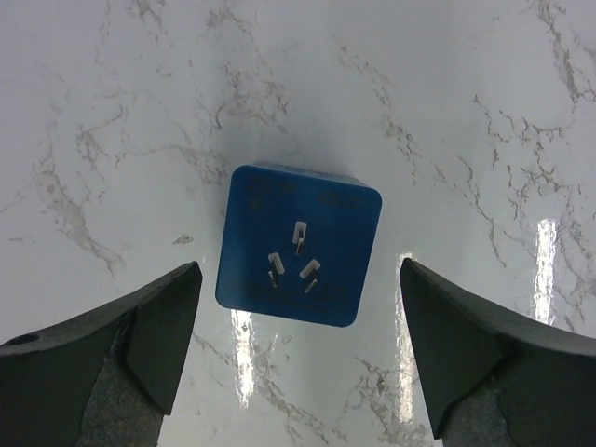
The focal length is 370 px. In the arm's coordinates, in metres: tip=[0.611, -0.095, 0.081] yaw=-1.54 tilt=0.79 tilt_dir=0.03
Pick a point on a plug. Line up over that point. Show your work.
Plug: at (301, 228)
Going straight down, the gripper lands at: (299, 270)
Offset right in the picture ~ 0.002 m
Offset up in the picture ~ 0.018 m
Picture right, in the arm's axes = (cos(yaw), sin(yaw)) = (cos(-1.54), sin(-1.54)) = (0.031, -1.000)
Picture up, in the arm's axes = (-sin(yaw), cos(yaw)) = (1.000, 0.031)
Move = offset right * picture right + offset up * picture up = 0.002 * (0.031, -1.000) + 0.018 * (1.000, 0.031) = (0.018, -0.001) m
Target = tip + move = (0.611, -0.095) + (0.018, -0.001) = (0.629, -0.096) m
Distance to move = sqrt(0.018**2 + (-0.001)**2) = 0.018 m
Lined up to begin with (within 0.02 m)? 0.018 < 0.02, so yes
